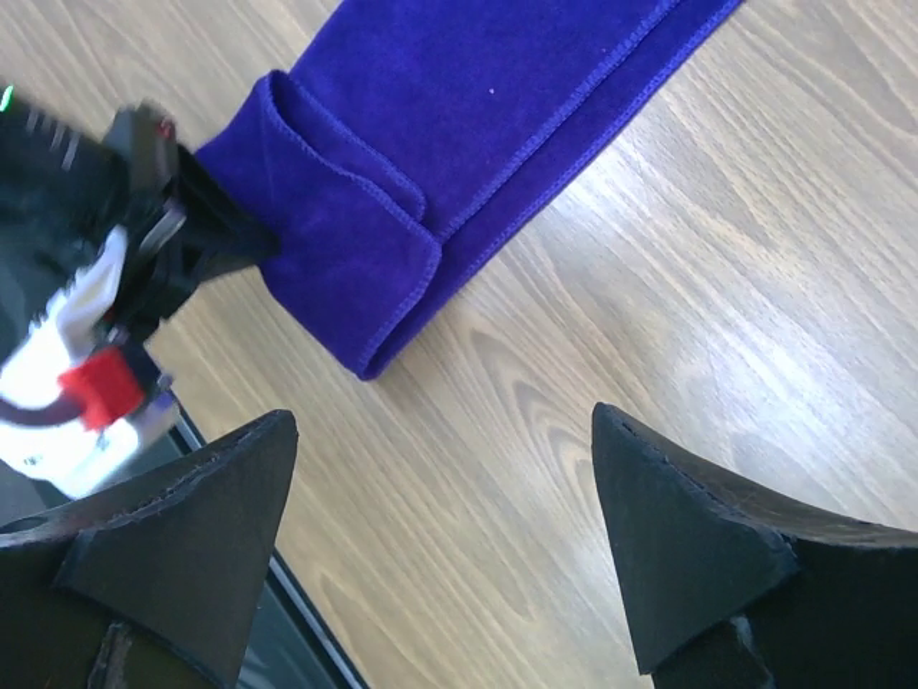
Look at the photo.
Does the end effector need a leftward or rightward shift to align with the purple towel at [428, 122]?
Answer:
left
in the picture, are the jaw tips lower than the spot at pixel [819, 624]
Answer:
no
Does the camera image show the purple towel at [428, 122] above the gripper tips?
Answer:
yes
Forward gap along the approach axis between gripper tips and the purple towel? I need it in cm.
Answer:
20.2
